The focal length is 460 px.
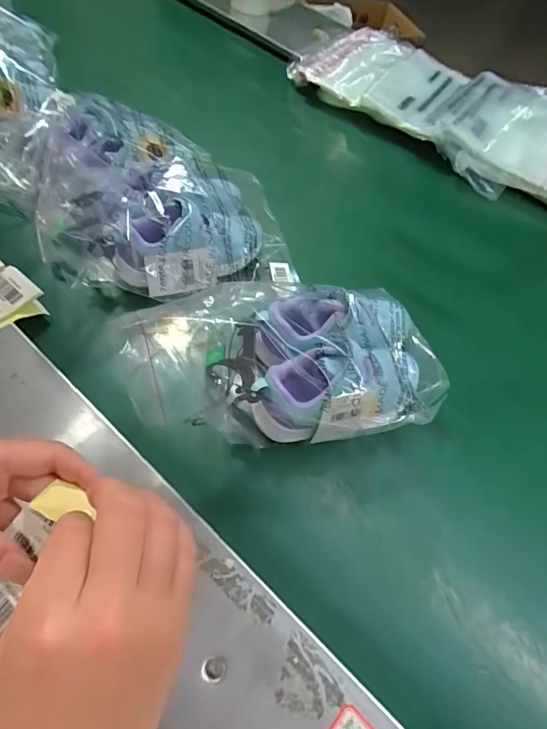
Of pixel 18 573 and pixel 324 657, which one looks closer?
pixel 18 573

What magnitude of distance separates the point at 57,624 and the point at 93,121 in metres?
0.601

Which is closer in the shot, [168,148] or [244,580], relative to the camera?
[244,580]

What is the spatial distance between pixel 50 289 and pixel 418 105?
0.694 meters

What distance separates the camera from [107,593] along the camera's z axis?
0.191 meters

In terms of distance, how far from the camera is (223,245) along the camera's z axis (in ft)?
1.792

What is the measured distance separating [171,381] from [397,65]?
0.741 m

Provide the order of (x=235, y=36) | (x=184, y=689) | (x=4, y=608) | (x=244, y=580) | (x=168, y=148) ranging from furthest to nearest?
(x=235, y=36) → (x=168, y=148) → (x=244, y=580) → (x=184, y=689) → (x=4, y=608)

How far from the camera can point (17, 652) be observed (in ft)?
0.557

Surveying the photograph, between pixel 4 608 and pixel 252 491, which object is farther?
pixel 252 491

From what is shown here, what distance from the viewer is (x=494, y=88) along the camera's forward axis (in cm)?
81.6

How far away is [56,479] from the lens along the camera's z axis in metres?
0.273

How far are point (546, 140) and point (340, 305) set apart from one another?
57.9 centimetres

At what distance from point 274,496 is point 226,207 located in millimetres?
354

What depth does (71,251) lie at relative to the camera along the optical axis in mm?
529

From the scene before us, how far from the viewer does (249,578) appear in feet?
1.158

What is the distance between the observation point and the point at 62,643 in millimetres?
172

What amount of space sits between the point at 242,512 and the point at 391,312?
0.252 metres

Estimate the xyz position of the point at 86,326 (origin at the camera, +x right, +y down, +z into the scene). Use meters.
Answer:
(-0.203, -0.041, 0.501)

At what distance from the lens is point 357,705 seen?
316mm

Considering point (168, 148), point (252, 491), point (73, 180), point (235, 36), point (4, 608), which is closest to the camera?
point (4, 608)

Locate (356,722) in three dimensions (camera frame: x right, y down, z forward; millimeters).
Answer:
(55, 241, 311)

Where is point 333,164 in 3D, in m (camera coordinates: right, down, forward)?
(0.098, -0.328, 0.757)
